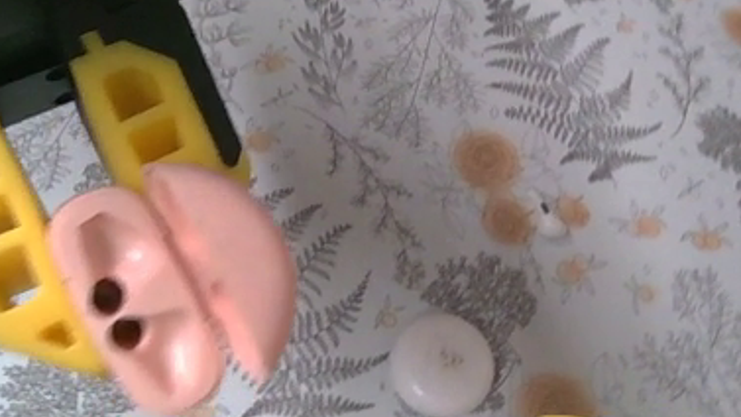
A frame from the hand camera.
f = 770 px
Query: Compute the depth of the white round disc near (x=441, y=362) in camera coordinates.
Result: 35.3 centimeters
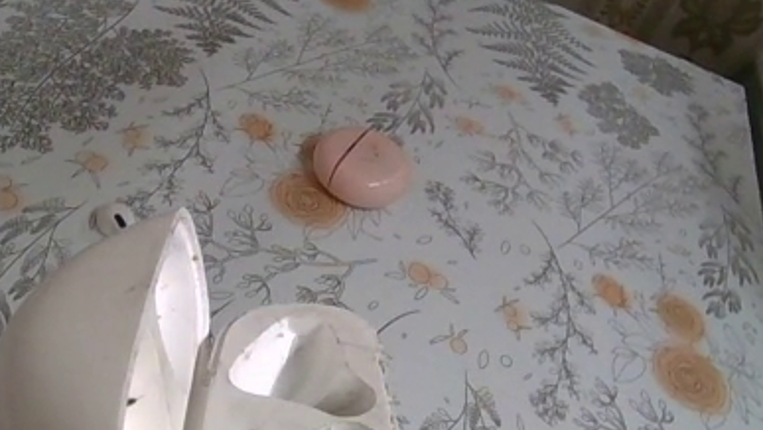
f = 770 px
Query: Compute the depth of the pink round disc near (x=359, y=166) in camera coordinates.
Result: 37.9 centimeters
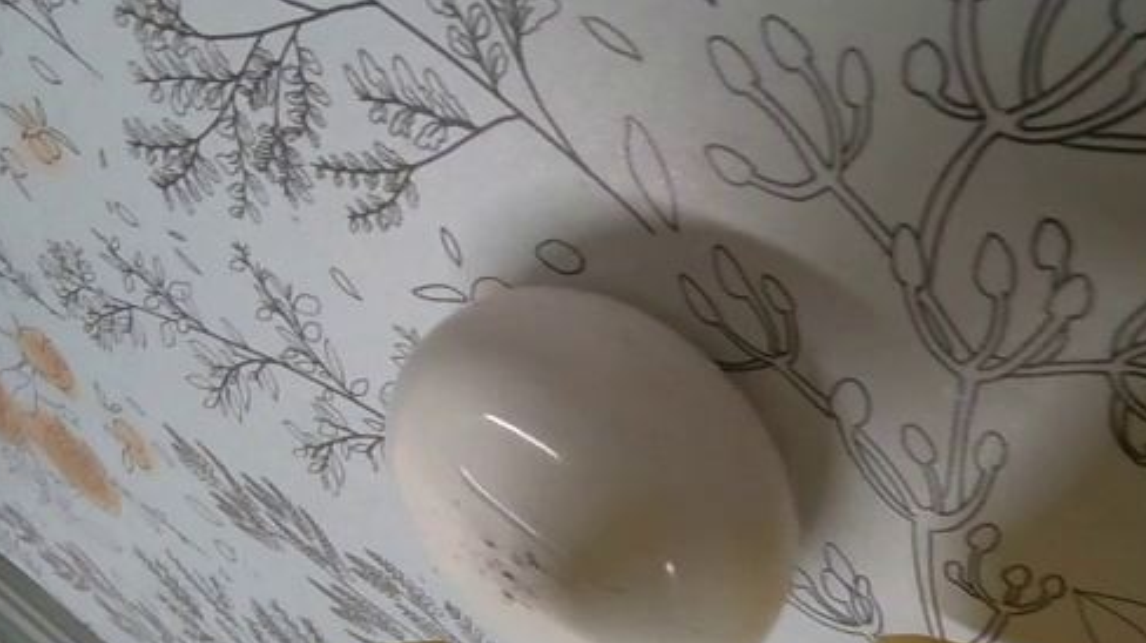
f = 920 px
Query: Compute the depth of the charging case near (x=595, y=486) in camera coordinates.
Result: 8.8 centimeters
